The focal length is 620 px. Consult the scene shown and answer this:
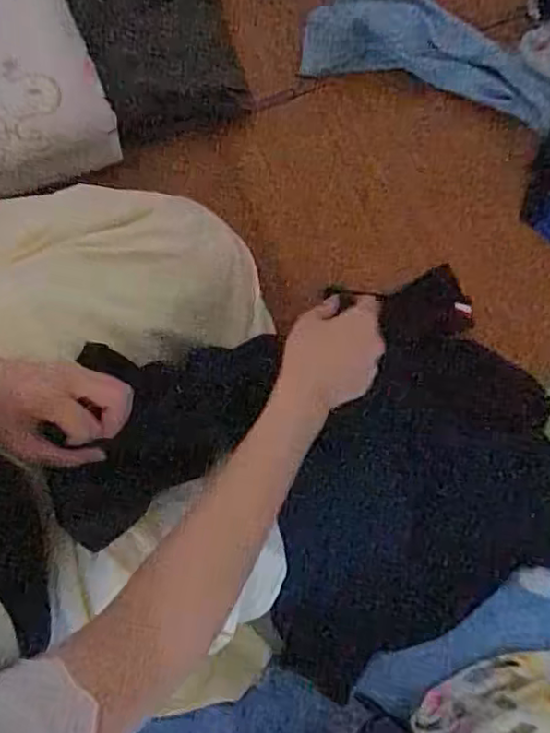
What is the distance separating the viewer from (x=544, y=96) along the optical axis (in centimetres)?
81.2

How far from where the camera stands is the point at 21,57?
0.60 metres

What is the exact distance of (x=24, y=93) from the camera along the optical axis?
599mm

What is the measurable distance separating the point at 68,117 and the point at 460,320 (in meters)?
0.47

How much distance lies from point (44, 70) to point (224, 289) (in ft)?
0.94

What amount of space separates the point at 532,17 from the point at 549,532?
64.8cm

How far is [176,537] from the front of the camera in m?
0.39

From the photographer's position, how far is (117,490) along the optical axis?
47.6 cm

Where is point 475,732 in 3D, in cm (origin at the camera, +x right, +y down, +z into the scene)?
(16.8, 31.7, 55.6)

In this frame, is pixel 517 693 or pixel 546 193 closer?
pixel 517 693

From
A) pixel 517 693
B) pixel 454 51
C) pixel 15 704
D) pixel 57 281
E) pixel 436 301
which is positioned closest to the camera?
pixel 15 704

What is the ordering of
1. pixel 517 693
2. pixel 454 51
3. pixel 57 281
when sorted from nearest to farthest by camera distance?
1. pixel 57 281
2. pixel 517 693
3. pixel 454 51

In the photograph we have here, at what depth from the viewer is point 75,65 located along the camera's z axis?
607mm

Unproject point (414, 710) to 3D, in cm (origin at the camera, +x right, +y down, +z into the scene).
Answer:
(12.3, 31.5, 57.9)

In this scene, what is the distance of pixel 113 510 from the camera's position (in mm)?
473

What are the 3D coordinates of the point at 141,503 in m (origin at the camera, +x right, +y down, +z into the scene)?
(-0.109, 0.110, 0.480)

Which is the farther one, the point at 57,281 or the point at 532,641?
the point at 532,641

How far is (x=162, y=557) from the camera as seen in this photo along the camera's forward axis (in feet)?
1.27

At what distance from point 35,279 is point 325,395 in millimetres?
266

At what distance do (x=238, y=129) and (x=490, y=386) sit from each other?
429 millimetres

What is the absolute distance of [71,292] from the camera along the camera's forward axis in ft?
1.66

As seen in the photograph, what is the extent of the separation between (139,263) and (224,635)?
0.32 m
